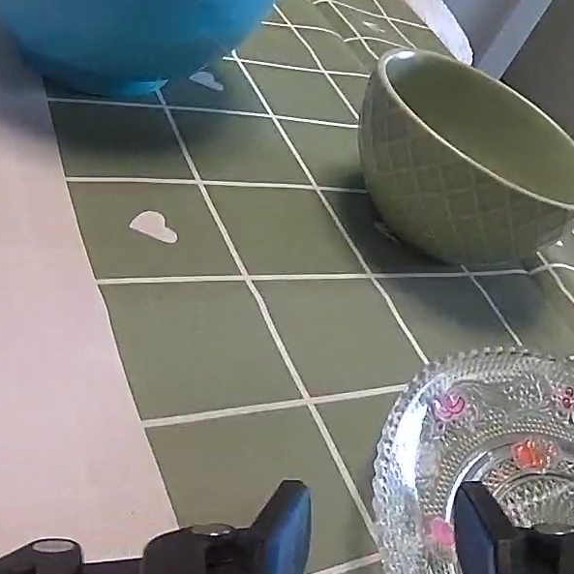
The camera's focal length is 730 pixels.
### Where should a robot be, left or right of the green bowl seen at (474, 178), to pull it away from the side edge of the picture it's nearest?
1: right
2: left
2

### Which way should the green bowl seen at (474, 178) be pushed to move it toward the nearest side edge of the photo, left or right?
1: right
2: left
1

